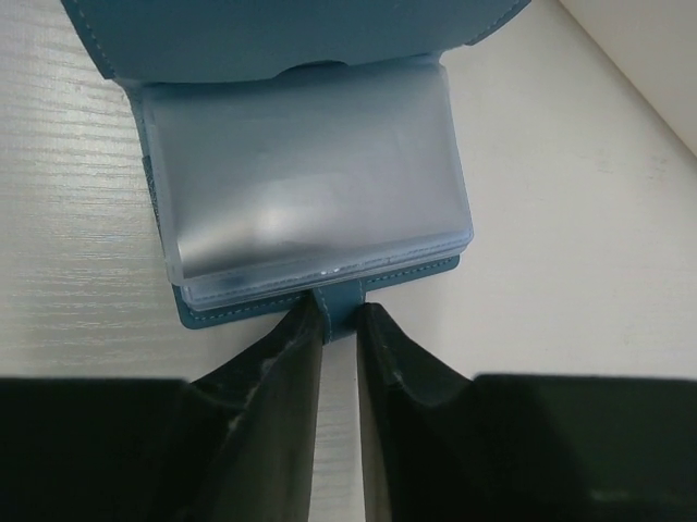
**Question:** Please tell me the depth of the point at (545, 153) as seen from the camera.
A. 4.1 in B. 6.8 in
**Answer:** B.

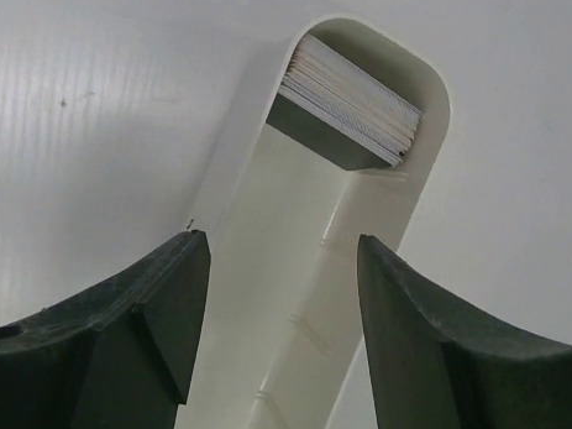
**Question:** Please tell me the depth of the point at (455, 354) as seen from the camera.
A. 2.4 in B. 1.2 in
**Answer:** A.

